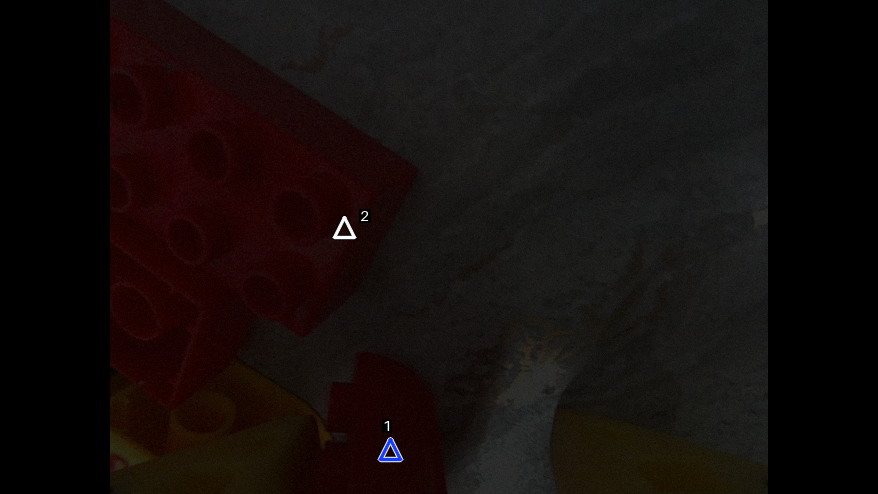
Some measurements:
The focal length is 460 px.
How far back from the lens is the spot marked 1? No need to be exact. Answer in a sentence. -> It's about 77 millimeters away.
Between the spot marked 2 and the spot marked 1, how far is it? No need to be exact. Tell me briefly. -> Somewhere around 39 millimeters.
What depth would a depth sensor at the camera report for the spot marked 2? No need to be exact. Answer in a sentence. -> It's about 70 millimeters away.
